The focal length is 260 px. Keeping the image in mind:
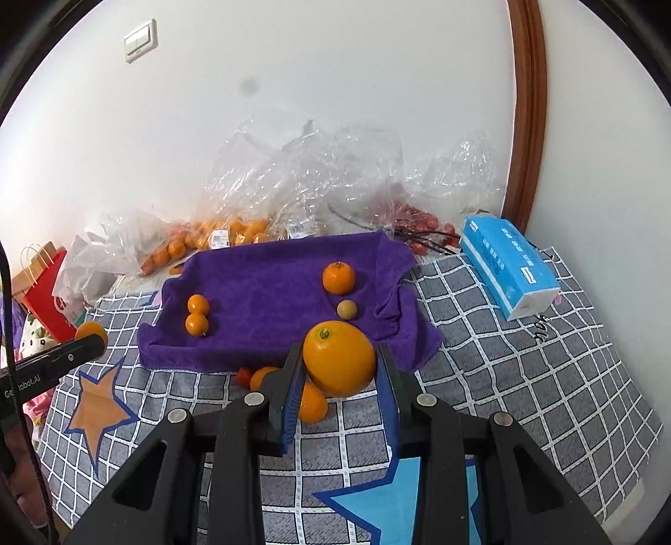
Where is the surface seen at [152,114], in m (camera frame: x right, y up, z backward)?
(-0.391, 0.357, -0.341)

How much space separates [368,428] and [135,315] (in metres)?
0.42

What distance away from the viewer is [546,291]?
0.806 ft

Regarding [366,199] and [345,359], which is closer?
[345,359]

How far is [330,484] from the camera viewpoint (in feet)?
0.58

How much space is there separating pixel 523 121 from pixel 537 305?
406mm

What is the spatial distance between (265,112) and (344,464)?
540mm

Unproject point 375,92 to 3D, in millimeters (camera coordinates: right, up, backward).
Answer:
(65, 353, -375)

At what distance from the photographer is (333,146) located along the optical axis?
32.3cm

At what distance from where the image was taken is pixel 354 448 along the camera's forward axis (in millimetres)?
202

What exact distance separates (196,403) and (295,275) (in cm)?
23.0

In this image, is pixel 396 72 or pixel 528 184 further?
pixel 528 184

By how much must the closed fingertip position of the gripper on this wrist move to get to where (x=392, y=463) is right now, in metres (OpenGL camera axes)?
(0.046, -0.122, -0.058)

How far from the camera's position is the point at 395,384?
8.5 centimetres

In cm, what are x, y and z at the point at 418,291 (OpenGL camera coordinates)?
(10.7, -0.8, -34.3)

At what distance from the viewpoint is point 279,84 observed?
355mm

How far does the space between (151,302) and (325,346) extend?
427 mm

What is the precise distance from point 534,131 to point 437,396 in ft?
1.81

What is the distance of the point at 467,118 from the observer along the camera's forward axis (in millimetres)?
398

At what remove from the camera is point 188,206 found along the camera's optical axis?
0.50 metres

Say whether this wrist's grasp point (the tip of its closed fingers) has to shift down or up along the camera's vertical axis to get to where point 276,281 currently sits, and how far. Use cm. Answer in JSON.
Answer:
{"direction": "up", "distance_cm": 4.2}

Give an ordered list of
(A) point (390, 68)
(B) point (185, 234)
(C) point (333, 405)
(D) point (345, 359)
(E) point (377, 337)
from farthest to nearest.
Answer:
(B) point (185, 234) → (A) point (390, 68) → (E) point (377, 337) → (C) point (333, 405) → (D) point (345, 359)

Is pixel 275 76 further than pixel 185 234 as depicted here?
No

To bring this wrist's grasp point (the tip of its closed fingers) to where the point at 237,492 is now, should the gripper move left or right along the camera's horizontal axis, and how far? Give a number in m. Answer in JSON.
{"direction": "left", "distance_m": 0.024}

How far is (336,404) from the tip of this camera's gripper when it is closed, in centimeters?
13.8

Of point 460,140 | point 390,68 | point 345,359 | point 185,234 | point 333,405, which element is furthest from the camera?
point 185,234

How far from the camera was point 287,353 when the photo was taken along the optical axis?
24.8 centimetres
